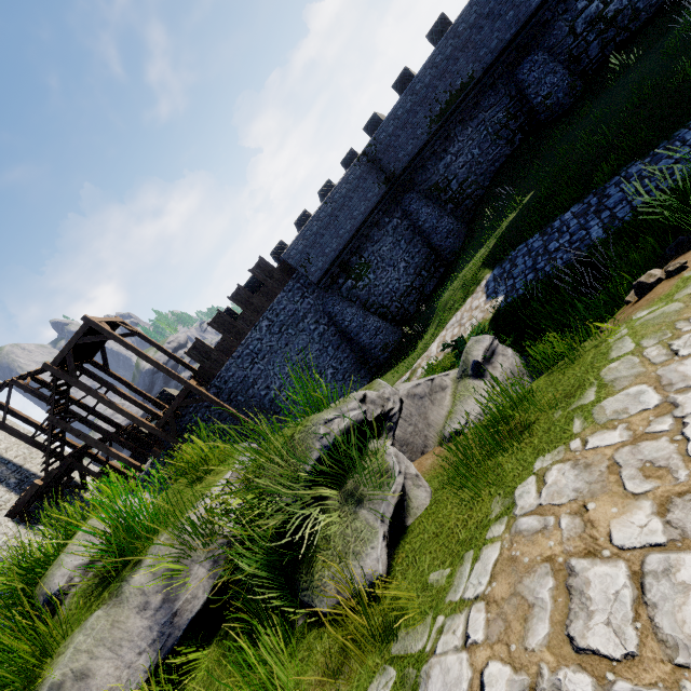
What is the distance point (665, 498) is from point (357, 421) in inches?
92.8

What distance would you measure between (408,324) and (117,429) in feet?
63.2

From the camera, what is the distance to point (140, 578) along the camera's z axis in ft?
11.1

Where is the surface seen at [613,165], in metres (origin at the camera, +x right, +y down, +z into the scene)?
(7.74, -5.18, 9.96)

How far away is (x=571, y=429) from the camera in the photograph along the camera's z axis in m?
2.50

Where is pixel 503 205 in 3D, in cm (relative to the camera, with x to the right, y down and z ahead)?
(769, -680, 1680)

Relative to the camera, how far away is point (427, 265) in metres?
23.1

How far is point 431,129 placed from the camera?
19406 mm

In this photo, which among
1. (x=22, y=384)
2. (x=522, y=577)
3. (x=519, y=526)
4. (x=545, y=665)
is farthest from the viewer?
(x=22, y=384)

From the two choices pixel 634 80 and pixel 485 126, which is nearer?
pixel 634 80

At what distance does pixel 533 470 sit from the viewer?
8.02 ft

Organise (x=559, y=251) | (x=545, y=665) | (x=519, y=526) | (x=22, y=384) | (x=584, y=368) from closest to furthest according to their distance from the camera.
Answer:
(x=545, y=665), (x=519, y=526), (x=584, y=368), (x=559, y=251), (x=22, y=384)

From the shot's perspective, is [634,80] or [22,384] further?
[22,384]

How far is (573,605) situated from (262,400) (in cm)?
2060

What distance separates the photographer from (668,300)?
3.22m

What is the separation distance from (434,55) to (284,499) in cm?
2204

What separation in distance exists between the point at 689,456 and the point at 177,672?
4.34 metres

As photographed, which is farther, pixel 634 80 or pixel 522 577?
pixel 634 80

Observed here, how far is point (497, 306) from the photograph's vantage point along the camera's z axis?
34.0 ft

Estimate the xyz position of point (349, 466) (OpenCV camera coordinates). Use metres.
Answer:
(0.04, 1.22, 3.47)

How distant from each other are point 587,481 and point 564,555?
488 millimetres

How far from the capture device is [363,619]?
2348mm

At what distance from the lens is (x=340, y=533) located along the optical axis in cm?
295
